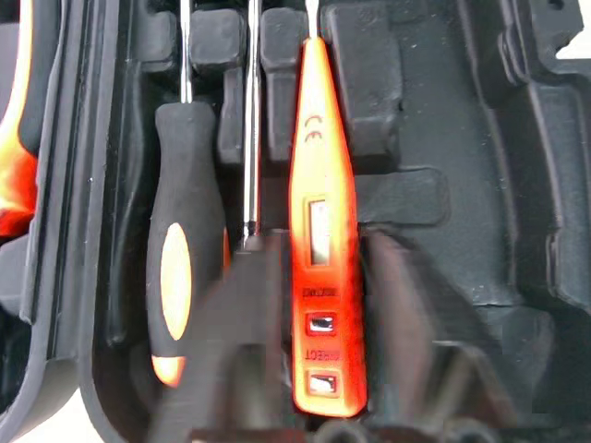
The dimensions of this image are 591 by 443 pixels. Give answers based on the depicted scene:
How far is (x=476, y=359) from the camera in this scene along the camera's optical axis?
0.187 feet

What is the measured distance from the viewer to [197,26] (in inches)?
4.49

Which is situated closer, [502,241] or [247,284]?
[247,284]

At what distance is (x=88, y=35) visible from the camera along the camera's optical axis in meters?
0.111

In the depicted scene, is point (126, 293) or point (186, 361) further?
point (126, 293)

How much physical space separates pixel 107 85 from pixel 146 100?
1.1 cm

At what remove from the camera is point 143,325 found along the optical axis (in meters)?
0.102

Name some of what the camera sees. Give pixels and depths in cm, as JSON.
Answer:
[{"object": "black-and-orange screwdriver", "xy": [179, 232], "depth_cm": 9.8}, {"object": "red tester screwdriver", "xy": [322, 232], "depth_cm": 9.2}]

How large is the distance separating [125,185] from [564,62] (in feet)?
0.419

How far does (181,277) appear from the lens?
3.75 inches

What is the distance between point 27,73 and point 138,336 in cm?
8.6

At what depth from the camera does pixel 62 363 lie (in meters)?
0.093

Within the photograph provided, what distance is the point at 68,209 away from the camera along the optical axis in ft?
0.327

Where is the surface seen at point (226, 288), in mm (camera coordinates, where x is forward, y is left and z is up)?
(76, 14, -14)

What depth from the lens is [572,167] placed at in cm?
9.6

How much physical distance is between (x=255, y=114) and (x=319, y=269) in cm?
5.1

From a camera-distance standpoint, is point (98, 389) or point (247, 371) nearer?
point (247, 371)

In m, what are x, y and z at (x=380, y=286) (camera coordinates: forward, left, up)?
(0.082, -0.019, -0.014)
